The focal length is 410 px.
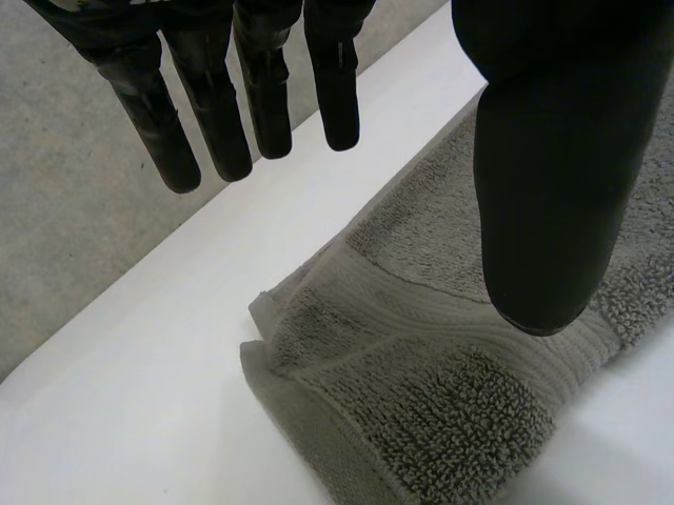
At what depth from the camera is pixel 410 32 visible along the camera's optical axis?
74.4cm

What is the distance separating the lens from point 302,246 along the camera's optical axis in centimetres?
35.0

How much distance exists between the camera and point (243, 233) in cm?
45.1

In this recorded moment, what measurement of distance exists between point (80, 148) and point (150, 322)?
29.1 centimetres

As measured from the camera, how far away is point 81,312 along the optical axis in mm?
579

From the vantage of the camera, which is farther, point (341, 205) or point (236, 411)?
point (341, 205)

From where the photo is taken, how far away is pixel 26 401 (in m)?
0.445

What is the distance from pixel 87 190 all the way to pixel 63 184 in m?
0.028

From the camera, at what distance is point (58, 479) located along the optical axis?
0.963 feet

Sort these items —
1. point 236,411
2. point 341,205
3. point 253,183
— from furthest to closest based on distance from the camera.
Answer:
point 253,183
point 341,205
point 236,411

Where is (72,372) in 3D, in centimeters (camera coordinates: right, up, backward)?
(-27.8, -12.3, -42.8)

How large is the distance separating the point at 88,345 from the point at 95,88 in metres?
0.331

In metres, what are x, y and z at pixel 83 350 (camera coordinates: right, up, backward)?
(-0.285, -0.106, -0.459)

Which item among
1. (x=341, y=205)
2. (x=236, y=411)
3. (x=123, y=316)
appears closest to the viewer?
(x=236, y=411)

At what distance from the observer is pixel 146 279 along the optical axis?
521 mm

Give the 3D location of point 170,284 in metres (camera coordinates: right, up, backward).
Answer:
(-0.187, -0.032, -0.460)

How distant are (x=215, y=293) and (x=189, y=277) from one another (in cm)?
8.3

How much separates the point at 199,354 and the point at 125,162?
383mm

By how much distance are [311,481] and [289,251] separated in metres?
0.207

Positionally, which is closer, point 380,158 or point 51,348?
point 380,158

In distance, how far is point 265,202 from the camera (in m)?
0.489

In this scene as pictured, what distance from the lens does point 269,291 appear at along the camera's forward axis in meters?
0.307

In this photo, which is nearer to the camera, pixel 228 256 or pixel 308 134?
pixel 228 256
